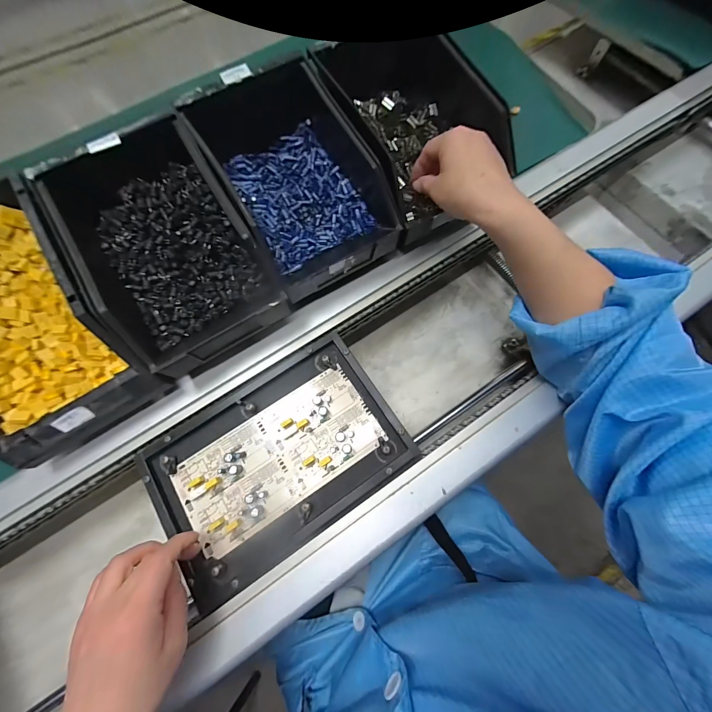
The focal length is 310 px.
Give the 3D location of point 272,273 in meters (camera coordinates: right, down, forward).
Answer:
(-0.084, -0.083, 0.310)

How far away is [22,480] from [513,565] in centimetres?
60.3

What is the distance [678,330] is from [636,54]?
634 millimetres

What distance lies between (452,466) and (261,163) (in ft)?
1.437

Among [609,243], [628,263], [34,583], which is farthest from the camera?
[609,243]

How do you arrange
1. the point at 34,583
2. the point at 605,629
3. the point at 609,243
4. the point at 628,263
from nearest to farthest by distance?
the point at 605,629 → the point at 628,263 → the point at 34,583 → the point at 609,243

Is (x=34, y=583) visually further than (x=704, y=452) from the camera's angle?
Yes

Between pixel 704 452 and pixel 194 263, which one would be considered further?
pixel 194 263

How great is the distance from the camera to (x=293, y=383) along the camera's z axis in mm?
361

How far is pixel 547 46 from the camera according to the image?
0.702 metres

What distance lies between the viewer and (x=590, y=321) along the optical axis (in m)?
0.247

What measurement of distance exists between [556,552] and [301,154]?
1.203 meters

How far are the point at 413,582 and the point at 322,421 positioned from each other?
0.270 metres

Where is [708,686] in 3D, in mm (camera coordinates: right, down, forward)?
(173, 163, 151)

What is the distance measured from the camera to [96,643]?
0.212 meters

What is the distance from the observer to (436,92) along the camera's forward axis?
1.379 feet

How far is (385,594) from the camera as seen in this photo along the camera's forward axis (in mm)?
424

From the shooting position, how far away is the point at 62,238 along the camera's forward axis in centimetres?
27.9

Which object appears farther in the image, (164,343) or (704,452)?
(164,343)

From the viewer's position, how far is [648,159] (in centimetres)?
57.5

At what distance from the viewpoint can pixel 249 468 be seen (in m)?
0.331

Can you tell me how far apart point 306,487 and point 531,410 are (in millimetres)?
255

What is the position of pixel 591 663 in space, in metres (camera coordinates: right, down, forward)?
(0.143, 0.186, 0.186)
